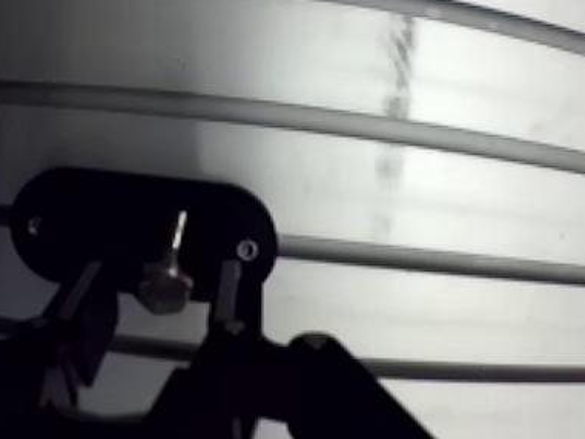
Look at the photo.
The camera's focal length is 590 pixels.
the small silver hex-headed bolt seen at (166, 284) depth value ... 17.4 cm.
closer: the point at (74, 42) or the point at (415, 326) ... The point at (74, 42).
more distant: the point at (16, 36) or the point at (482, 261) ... The point at (482, 261).
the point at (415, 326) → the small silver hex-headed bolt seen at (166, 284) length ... 11.5 cm.
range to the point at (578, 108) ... 22.4 cm.
